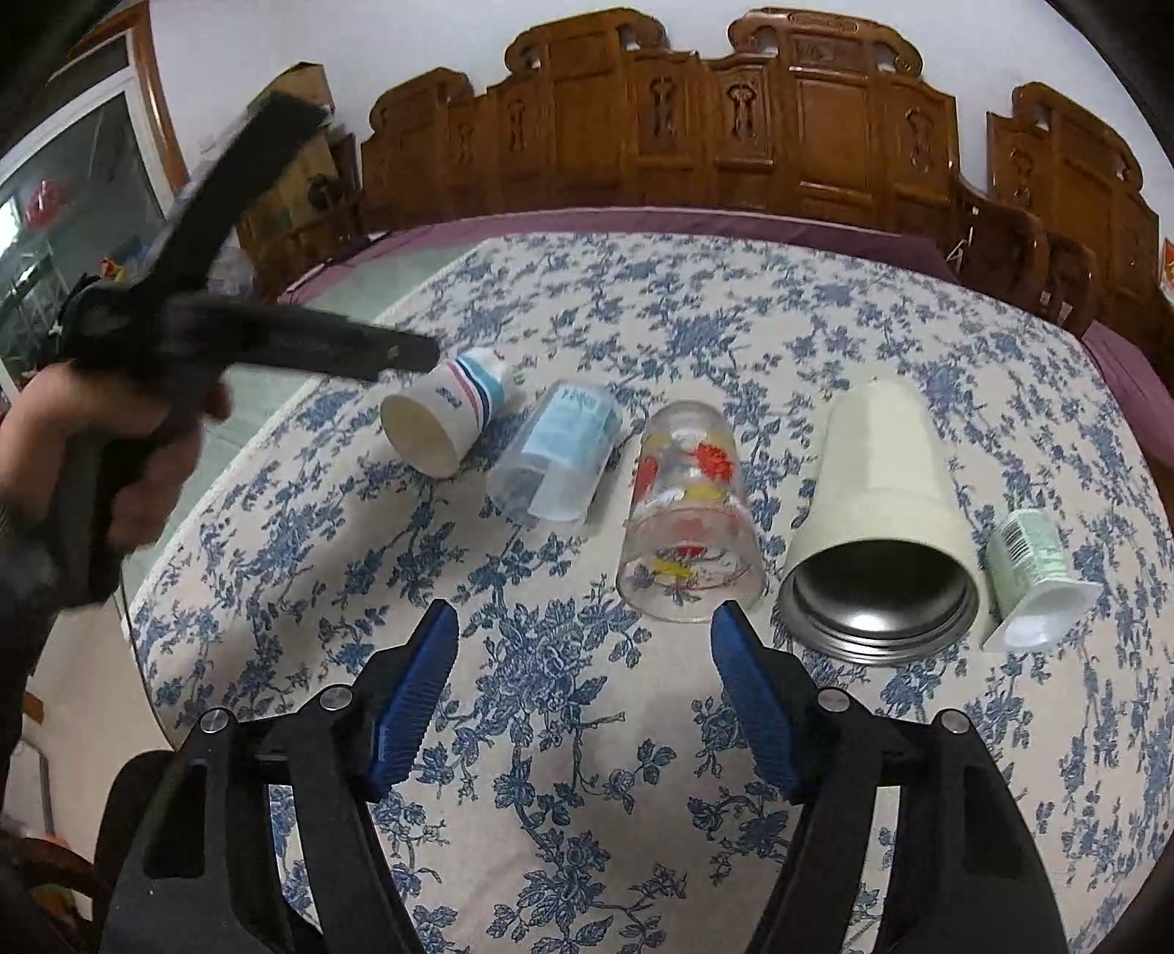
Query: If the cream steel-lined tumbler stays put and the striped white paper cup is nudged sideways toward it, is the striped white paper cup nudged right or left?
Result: right
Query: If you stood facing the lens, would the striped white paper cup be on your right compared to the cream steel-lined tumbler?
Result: yes
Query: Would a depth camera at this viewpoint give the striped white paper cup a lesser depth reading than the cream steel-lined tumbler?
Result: no
